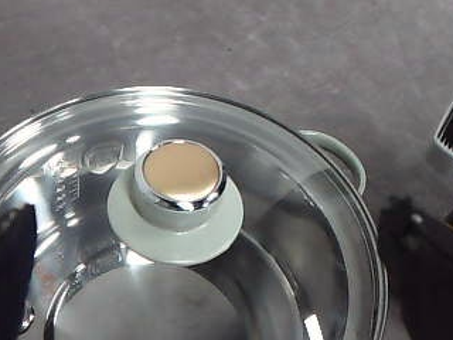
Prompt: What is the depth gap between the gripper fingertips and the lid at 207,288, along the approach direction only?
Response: 265 millimetres.

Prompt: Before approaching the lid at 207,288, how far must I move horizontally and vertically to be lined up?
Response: 2 millimetres left, 220 millimetres down.

